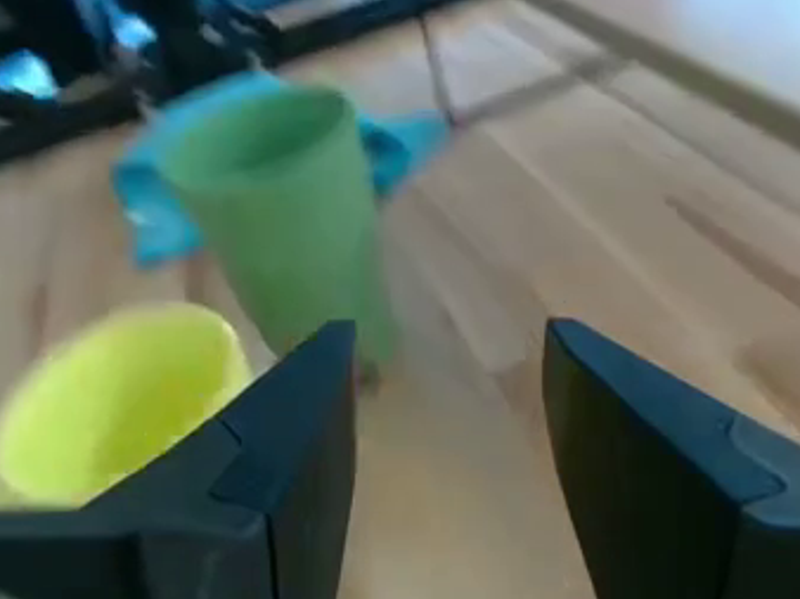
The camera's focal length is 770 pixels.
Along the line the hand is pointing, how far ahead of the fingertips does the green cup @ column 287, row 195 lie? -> 187 millimeters from the fingertips.
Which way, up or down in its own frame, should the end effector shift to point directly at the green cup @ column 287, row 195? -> You'd move down.
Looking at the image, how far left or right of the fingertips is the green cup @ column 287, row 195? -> 50 millimeters left.
